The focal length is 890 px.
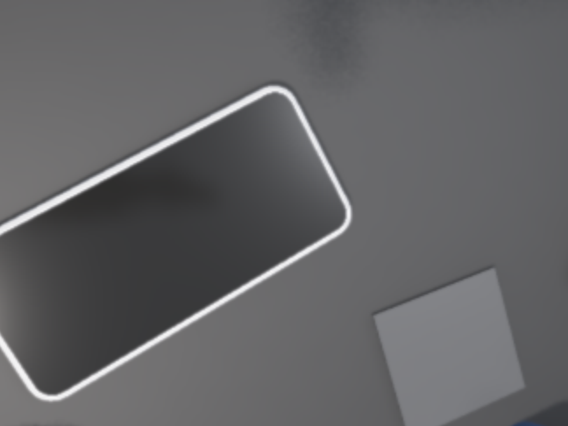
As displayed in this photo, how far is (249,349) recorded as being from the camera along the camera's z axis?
1.284 ft

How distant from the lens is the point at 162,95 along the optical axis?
0.368 m

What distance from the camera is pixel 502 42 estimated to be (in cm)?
40.0

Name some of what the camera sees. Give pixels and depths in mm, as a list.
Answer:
- phone (153, 242): 367 mm
- tile (449, 351): 411 mm

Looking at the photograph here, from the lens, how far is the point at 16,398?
0.372 meters
